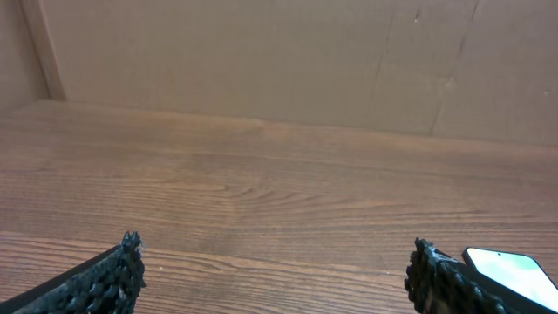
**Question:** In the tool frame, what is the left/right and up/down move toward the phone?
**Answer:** Right: 25.0 centimetres, down: 16.8 centimetres.

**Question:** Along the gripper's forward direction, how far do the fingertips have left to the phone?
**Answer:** Approx. 14.8 centimetres.

